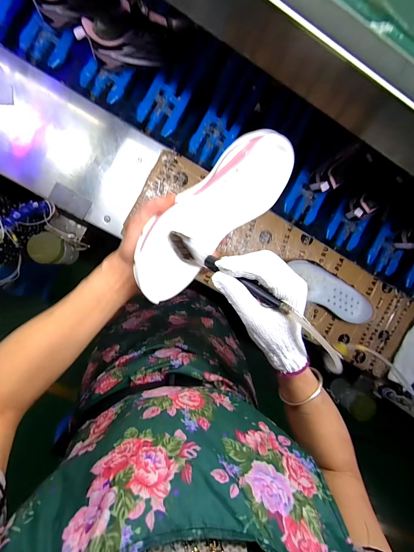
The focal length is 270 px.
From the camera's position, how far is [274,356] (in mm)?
300

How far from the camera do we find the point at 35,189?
1.913 ft

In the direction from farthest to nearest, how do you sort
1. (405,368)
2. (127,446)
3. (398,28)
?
(405,368) > (398,28) > (127,446)

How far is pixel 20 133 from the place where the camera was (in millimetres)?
573

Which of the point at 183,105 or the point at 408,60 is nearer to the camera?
the point at 408,60

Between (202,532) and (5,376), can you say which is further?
(5,376)

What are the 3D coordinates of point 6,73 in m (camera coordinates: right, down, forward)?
(-0.403, -0.407, 0.534)

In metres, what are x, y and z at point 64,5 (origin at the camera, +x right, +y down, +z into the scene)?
(-0.281, -0.533, 0.524)

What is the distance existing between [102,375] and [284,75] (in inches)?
28.54

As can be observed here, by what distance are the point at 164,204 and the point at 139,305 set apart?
0.45m

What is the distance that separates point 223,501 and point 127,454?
7.7cm

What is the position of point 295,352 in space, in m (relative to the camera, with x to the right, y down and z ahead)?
(0.100, 0.087, 0.300)

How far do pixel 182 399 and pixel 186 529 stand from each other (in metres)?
0.11

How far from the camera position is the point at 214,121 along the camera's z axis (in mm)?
639

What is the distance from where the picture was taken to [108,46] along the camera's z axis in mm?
530

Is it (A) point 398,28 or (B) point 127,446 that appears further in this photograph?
(A) point 398,28

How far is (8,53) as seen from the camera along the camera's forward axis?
53.2 centimetres

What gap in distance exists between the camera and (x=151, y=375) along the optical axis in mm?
390

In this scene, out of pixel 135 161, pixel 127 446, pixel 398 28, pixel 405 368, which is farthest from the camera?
pixel 405 368

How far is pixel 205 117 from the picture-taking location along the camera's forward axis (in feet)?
2.08

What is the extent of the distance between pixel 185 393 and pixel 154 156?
0.51 m

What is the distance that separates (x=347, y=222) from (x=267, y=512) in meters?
0.66

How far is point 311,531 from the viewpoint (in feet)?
0.64
